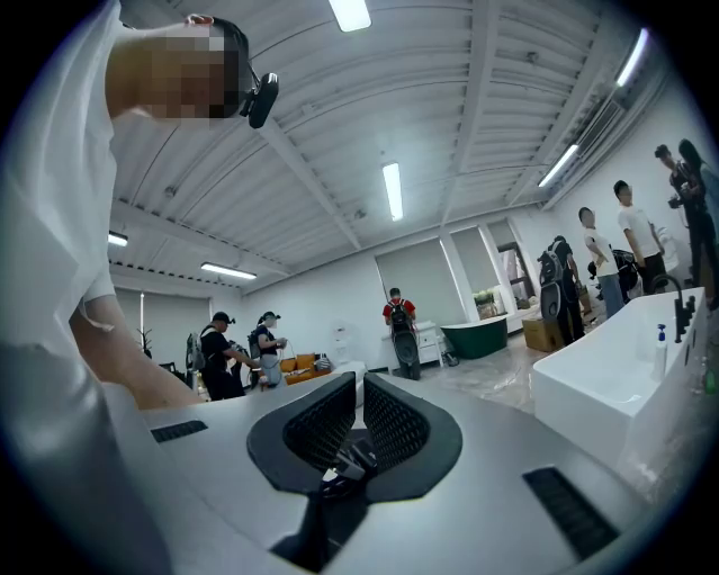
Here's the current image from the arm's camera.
camera to the point at column 405, row 355 distance pls
In meters, please.
Around 2.41 m.

camera to the point at column 332, row 288 distance pls
In meters, please.
Around 3.72 m.

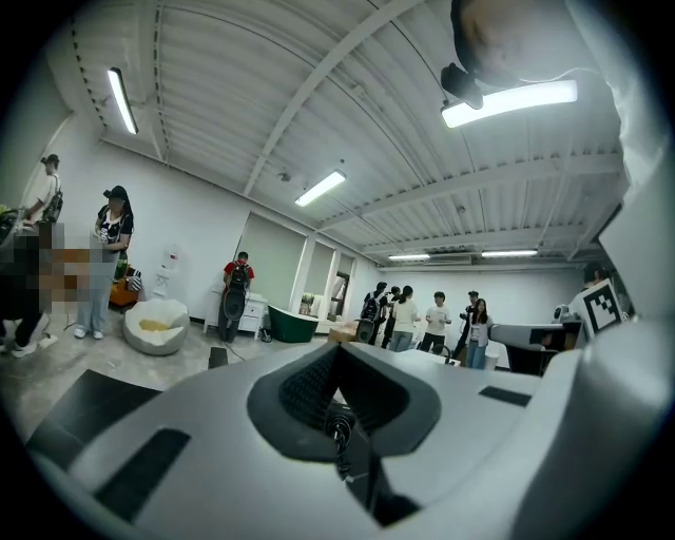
camera to the point at column 418, row 245 distance pls
In meters, please.
Around 3.53 m.

camera to the point at column 441, row 157 distance pls
In meters, please.
Around 1.42 m.

